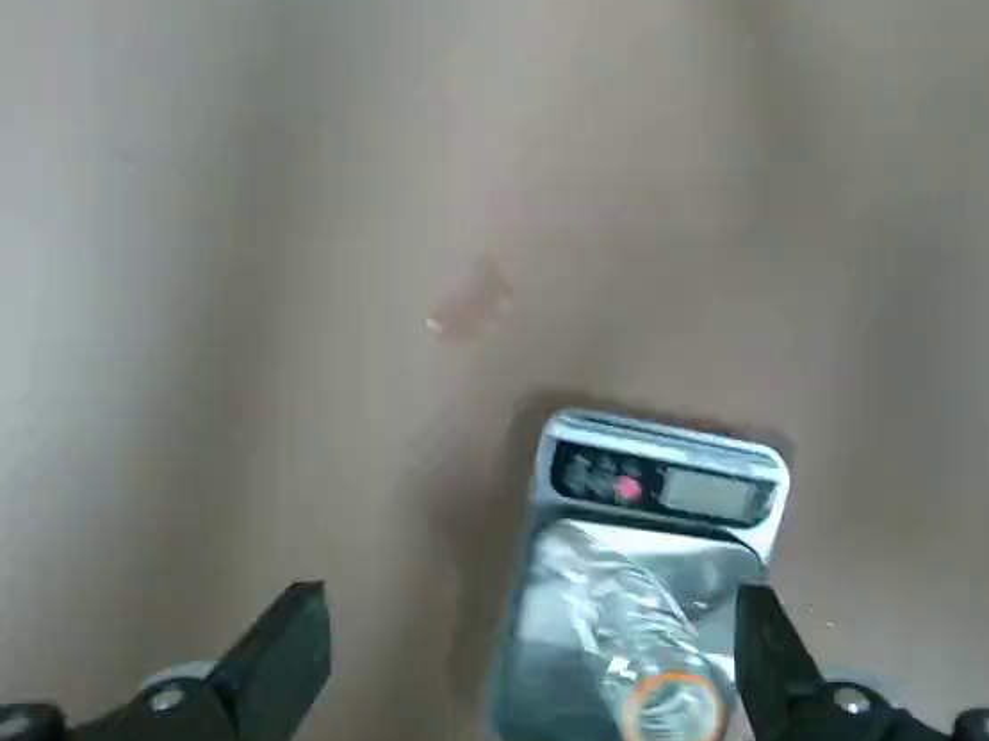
- remaining stroke from the jaw tips to the balance: 24 centimeters.
